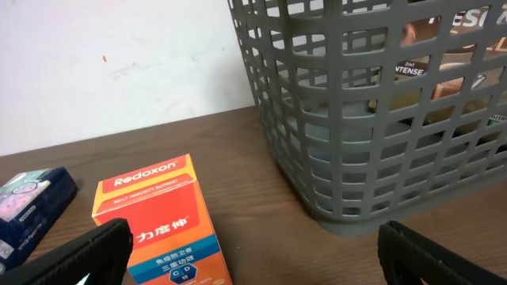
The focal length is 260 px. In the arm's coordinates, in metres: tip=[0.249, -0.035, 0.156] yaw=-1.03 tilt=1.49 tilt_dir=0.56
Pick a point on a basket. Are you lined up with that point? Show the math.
Basket: at (388, 143)
Going straight down, the gripper lands: below the image
Gap right in the image ≈ 0.098 m
Gap up in the image ≈ 0.105 m
Image right, in the arm's axes = (cos(yaw), sin(yaw)) = (cos(-1.03), sin(-1.03)) = (0.515, -0.857)
Image up, in the arm's axes = (-sin(yaw), cos(yaw)) = (0.857, 0.515)
Move = gap right × image right + gap up × image up = 0.098 × (0.515, -0.857) + 0.105 × (0.857, 0.515) = (0.140, -0.030) m
Goal = tip + move = (0.249, -0.035) + (0.140, -0.030) = (0.389, -0.065) m
Distance to move = √(0.140² + (-0.030)²) = 0.143 m
Lined up (within 0.02 m)? 0.143 ≥ 0.02, so no
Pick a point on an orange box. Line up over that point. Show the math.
Orange box: at (152, 196)
Going straight down, the gripper lands: below the image
Gap right in the image ≈ -0.071 m
Gap up in the image ≈ 0.061 m
Image right, in the arm's axes = (cos(yaw), sin(yaw)) = (cos(-1.03), sin(-1.03)) = (0.515, -0.857)
Image up, in the arm's axes = (-sin(yaw), cos(yaw)) = (0.857, 0.515)
Move = gap right × image right + gap up × image up = -0.071 × (0.515, -0.857) + 0.061 × (0.857, 0.515) = (0.016, 0.092) m
Goal = tip + move = (0.249, -0.035) + (0.016, 0.092) = (0.265, 0.057) m
Distance to move = √(0.016² + 0.092²) = 0.093 m
Lined up to begin with (within 0.02 m)? 0.093 ≥ 0.02, so no
